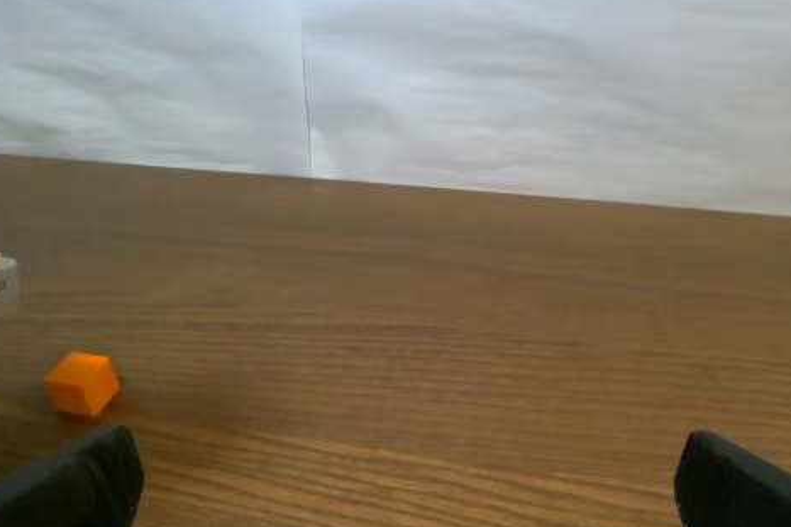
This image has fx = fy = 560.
(1) From the wrist camera view, how far is the orange cube at (x=80, y=382) from the fingertips? Answer in cm. Answer in JSON.
Solution: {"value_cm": 30.4}
